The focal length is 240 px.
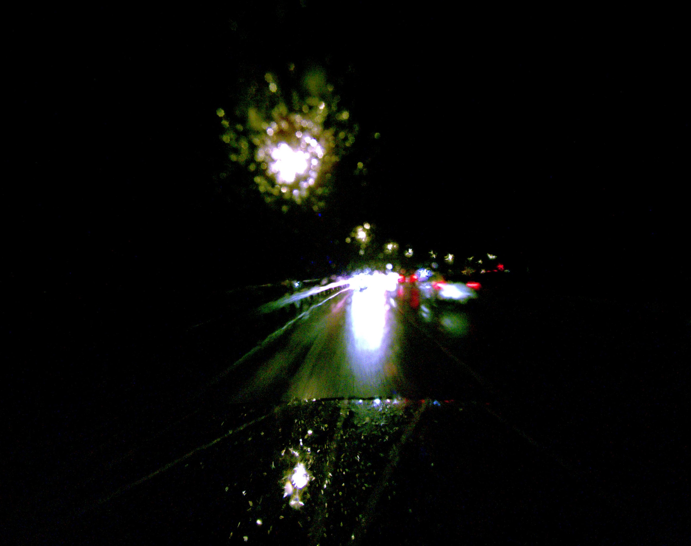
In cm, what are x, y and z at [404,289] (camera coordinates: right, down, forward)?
(531, 131, 2229)

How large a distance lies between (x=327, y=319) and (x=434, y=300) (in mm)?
4705

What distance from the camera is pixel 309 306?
11983 mm

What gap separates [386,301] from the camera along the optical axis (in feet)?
45.6

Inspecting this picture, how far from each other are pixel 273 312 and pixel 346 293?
12.2 metres

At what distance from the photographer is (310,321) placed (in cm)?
855

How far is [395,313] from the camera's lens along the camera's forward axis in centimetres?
985

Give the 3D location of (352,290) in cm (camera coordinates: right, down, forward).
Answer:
(56, 139, 2245)

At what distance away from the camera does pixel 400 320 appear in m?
8.54

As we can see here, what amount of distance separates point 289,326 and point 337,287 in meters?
15.3

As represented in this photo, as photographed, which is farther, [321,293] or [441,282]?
[321,293]

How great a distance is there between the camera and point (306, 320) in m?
8.93

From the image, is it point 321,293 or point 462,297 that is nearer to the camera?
point 462,297

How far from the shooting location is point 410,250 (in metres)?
22.3

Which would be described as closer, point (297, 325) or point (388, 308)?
point (297, 325)

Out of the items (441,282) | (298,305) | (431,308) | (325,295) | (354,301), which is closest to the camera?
(441,282)

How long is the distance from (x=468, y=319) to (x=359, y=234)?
36506mm

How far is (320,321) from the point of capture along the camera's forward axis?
345 inches

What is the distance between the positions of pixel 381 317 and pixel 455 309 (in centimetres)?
277

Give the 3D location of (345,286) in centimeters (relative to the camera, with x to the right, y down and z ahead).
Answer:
(-10, 124, 2643)

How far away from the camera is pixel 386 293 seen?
19.1m

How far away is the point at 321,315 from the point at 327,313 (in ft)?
2.24

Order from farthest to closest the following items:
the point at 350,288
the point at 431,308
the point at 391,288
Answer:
the point at 350,288 > the point at 391,288 > the point at 431,308
